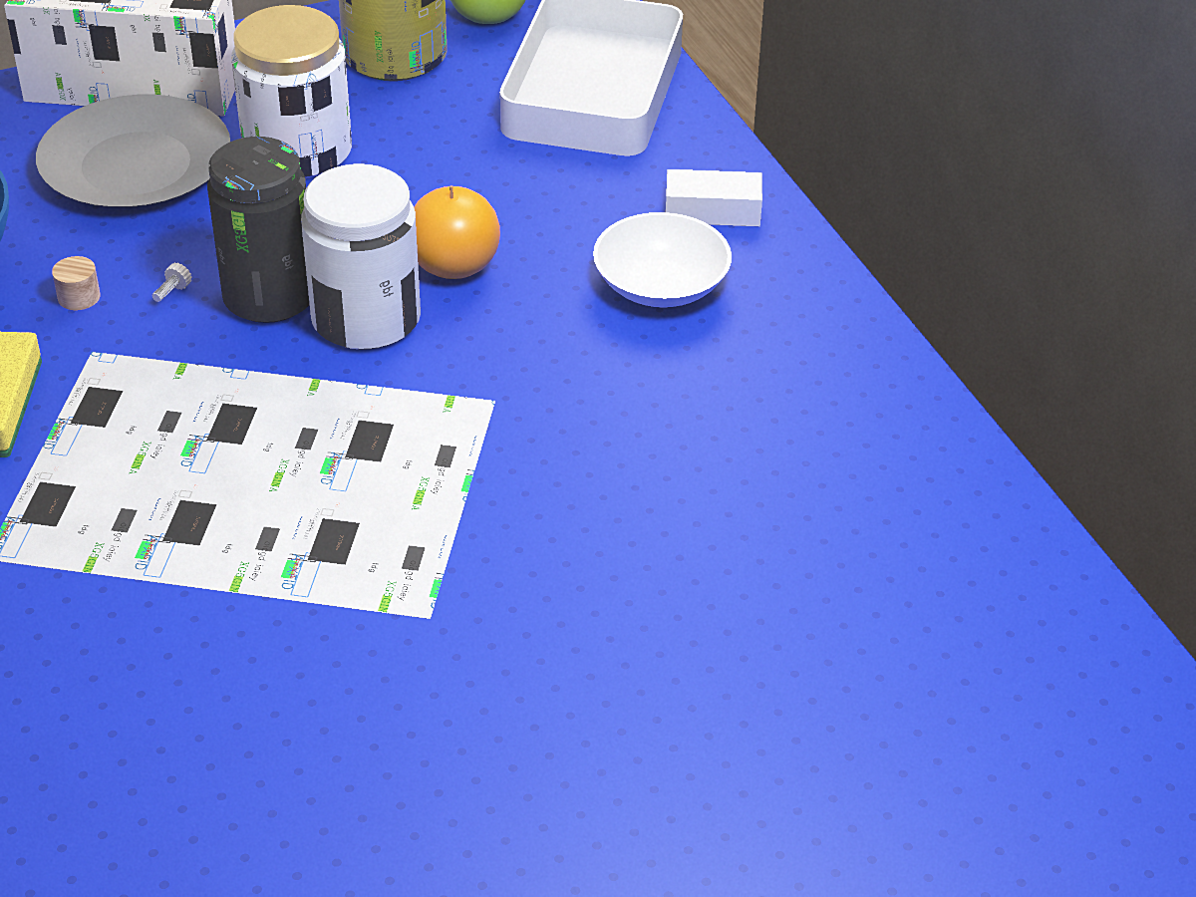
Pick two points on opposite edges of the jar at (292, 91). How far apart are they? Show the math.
Real size: about 8.6 cm
Endpoints: (236, 97), (347, 86)
Apparent size = sqrt((347 - 236)^2 + (97 - 86)^2) = 112 px
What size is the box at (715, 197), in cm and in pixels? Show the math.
Real size: about 7.4 cm
Endpoints: (666, 196), (761, 199)
Apparent size = sqrt((761 - 666)^2 + (199 - 196)^2) = 95 px
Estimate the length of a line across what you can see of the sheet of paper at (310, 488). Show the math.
Real size: about 29.5 cm
Endpoints: (39, 453), (461, 509)
Apparent size = sqrt((461 - 39)^2 + (509 - 453)^2) = 426 px
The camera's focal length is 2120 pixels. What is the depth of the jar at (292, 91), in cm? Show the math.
Distance from the camera = focal length * real size / apparent size = 2120 * 8.6 / 112 = 162.8 cm
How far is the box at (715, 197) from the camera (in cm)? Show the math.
Distance from the camera = focal length * real size / apparent size = 2120 * 7.4 / 95 = 165.1 cm
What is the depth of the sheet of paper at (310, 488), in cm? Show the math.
Distance from the camera = focal length * real size / apparent size = 2120 * 29.5 / 426 = 146.8 cm
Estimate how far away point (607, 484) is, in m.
1.442
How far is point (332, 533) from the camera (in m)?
1.404
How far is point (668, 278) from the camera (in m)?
1.598
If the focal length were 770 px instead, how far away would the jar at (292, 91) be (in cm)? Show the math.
Distance from the camera = focal length * real size / apparent size = 770 * 8.6 / 112 = 59.1 cm
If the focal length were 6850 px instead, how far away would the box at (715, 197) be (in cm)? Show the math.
Distance from the camera = focal length * real size / apparent size = 6850 * 7.4 / 95 = 533.6 cm
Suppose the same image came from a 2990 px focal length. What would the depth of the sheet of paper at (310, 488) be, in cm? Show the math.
Distance from the camera = focal length * real size / apparent size = 2990 * 29.5 / 426 = 207.1 cm
